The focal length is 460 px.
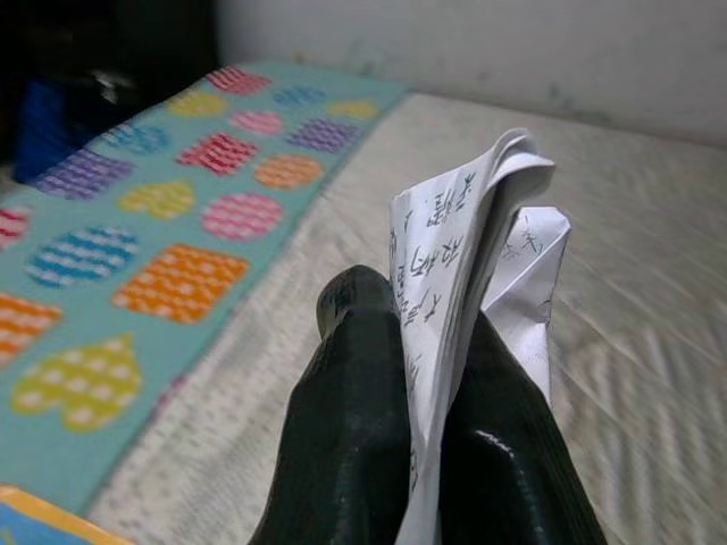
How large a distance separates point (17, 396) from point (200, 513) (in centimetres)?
23.9

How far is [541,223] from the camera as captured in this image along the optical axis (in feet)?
0.41

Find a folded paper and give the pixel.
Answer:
[460,261]

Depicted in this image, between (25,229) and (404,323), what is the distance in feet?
2.62

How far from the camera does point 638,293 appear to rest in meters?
0.66

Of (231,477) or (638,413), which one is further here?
(638,413)

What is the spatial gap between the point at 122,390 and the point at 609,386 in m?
0.53

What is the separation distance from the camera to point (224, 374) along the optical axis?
50.5 cm

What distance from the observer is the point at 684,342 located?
59.0 cm

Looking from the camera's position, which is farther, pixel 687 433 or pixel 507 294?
pixel 687 433

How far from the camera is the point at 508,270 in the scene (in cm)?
12.0

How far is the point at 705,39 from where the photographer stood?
100.4 centimetres

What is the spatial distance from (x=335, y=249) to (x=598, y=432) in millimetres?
409

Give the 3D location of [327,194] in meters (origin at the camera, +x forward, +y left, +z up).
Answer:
(0.811, 0.067, 0.131)

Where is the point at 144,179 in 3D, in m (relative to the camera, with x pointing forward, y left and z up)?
(0.807, 0.388, 0.157)

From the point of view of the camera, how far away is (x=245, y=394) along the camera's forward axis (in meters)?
0.49

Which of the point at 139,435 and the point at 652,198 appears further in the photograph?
the point at 652,198

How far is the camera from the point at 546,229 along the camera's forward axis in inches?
4.83
